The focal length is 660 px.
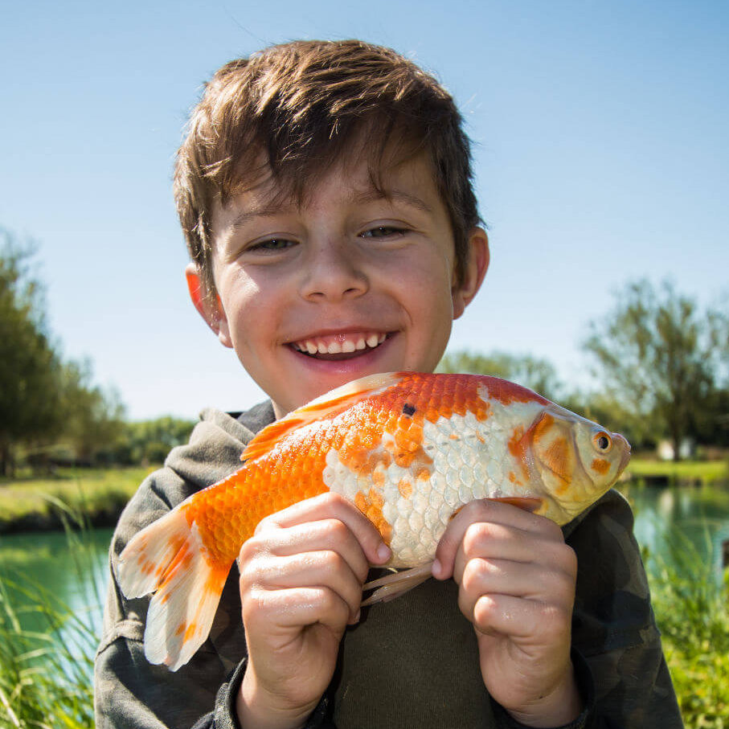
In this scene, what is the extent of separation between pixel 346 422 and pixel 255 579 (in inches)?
10.6

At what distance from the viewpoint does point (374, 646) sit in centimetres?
136

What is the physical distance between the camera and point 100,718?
4.37 ft

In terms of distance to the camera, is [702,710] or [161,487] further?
[702,710]

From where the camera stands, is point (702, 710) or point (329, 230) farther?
point (702, 710)

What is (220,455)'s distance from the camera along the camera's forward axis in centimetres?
162

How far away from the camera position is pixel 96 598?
8.27 ft

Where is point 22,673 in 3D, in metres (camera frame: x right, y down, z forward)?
(-1.37, 1.24, 2.62)

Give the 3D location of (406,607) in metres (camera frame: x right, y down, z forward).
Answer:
(0.09, 0.50, 1.38)

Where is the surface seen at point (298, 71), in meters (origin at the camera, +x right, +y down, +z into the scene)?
(-0.16, -0.73, 1.64)

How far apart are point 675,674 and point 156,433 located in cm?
5442

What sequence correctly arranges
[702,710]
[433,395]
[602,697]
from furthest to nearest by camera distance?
[702,710], [602,697], [433,395]

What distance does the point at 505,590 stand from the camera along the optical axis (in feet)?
3.03

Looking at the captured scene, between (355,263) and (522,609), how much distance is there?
774mm

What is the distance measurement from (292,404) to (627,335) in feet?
127

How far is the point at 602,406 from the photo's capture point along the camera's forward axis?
36.9m

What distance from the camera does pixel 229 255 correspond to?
155cm

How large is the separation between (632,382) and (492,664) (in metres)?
39.2

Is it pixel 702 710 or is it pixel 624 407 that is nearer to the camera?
pixel 702 710

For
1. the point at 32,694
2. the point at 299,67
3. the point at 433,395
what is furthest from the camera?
the point at 32,694

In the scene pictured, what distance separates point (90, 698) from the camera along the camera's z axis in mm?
2507

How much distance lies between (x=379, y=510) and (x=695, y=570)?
403 centimetres

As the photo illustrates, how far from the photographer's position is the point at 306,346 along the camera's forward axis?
4.88 ft
